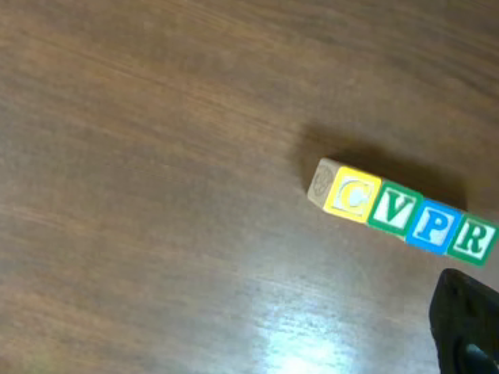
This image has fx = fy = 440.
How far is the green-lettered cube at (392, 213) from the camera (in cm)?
26.6
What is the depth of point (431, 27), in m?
0.288
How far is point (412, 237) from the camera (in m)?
0.276
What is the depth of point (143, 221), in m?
0.292
